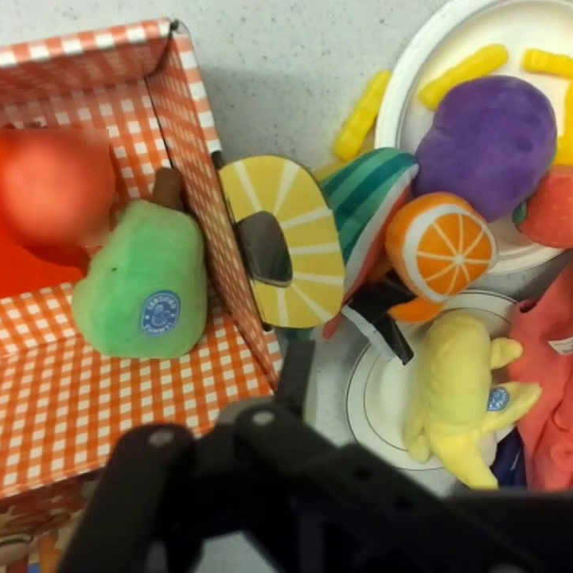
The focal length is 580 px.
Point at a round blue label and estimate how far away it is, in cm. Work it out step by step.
Pixel: (161, 313)
Edges: (156, 336), (165, 290)
Apparent span = sqrt((165 - 156)^2 + (336 - 290)^2) = 47 px
Physical span: about 2.4 cm
Distance from the camera = focal length * physical span / apparent span = 580 * 2.4 / 47 = 29.6 cm
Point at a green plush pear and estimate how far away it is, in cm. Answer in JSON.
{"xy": [143, 267], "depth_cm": 28.0}
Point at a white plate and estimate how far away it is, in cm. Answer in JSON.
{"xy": [521, 28], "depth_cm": 32.8}
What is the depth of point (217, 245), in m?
0.282
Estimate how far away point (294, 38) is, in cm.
30.5
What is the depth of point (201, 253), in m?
0.299
